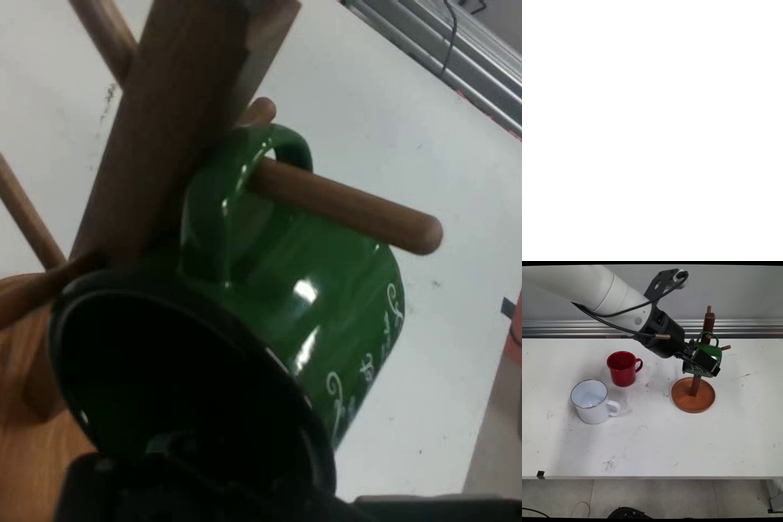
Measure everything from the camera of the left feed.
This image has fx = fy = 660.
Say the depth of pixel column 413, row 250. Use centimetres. 14.9 centimetres
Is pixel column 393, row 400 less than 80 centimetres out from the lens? Yes
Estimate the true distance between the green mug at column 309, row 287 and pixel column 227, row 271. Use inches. 0.9 inches
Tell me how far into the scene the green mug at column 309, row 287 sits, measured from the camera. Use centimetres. 17.1 centimetres
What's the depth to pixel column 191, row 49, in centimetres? 13.9 centimetres
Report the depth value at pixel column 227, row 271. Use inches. 6.5 inches
